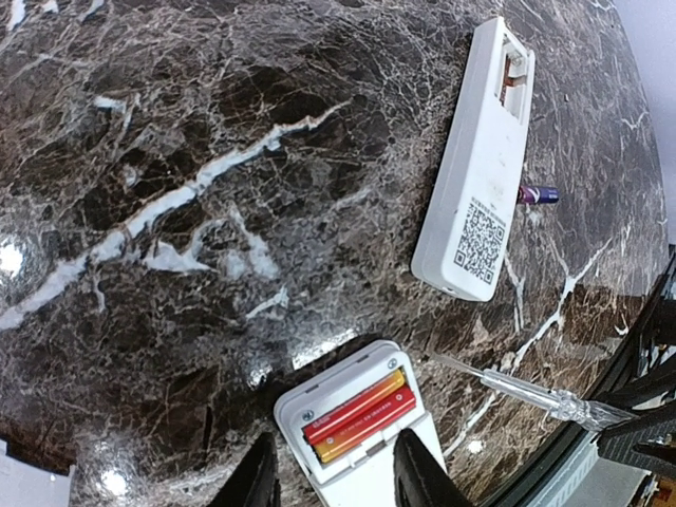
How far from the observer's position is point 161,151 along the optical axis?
0.103 metres

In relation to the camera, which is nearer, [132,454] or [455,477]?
[132,454]

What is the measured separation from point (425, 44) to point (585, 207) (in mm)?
180

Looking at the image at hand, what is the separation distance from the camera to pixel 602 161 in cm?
24.9

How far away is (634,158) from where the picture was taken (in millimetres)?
303

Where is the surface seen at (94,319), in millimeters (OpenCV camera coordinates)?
(-72, 20, 94)

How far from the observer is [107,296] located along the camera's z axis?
9.6cm

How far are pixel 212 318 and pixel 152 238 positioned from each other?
0.032 m

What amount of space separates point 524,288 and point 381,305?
0.101 m

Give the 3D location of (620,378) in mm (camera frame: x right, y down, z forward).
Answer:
(320, 136, 292)

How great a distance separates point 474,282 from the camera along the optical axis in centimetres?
13.5

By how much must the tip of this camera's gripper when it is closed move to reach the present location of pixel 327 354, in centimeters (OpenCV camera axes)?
(-0.3, -1.7, 3.8)

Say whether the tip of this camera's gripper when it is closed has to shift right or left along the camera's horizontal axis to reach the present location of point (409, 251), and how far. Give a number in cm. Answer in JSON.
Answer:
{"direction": "right", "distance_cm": 3.0}

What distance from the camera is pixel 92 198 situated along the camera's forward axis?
9.3cm

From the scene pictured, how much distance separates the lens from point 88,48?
8.8 centimetres

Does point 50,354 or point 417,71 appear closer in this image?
point 50,354

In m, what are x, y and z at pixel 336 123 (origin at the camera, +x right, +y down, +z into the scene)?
(0.003, -0.049, 0.130)

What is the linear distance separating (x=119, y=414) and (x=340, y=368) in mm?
80

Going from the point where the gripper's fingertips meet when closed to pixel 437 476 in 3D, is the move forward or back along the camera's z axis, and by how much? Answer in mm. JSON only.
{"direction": "back", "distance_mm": 27}

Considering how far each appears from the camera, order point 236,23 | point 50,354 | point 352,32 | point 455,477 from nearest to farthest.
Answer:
point 50,354, point 236,23, point 352,32, point 455,477

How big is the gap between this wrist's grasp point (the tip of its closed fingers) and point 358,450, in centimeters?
3.5

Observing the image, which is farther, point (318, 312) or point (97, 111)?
point (318, 312)

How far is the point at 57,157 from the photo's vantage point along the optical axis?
0.087 m

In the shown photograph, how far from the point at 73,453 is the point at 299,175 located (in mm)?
126

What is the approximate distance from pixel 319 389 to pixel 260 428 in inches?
1.07

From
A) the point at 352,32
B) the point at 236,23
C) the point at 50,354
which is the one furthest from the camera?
the point at 352,32

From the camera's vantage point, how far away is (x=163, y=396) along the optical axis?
0.340 feet
